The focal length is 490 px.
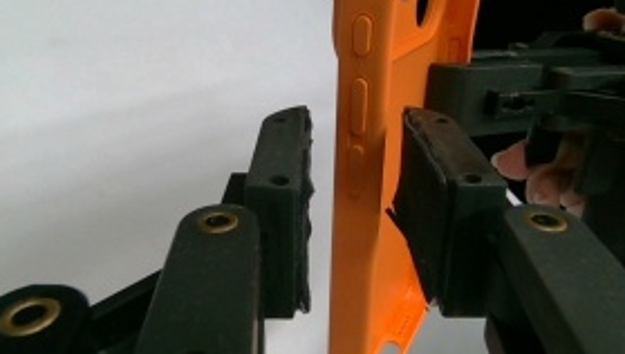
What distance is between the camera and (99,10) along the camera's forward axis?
0.32m

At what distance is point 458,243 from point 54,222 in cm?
20.2

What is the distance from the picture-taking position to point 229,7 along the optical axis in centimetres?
42.0

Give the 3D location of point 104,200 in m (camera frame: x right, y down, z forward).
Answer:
(-0.103, 0.011, 0.242)

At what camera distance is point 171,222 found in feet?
0.85

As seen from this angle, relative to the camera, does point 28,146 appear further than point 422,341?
No

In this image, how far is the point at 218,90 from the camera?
0.35m

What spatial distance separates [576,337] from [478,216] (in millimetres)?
29

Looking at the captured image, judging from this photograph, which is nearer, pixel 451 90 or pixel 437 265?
pixel 437 265

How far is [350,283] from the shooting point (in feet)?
0.36

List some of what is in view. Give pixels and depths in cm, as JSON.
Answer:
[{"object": "orange phone case", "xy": [377, 50], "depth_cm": 8.5}]

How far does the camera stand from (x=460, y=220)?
7.4cm

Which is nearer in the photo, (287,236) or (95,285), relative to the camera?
(287,236)

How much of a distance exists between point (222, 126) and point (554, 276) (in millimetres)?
288

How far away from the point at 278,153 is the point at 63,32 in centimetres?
26.0

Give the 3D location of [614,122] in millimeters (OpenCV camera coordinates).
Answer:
(100, -18, 157)

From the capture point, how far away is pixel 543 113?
0.525 ft

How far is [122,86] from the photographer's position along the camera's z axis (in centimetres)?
29.4
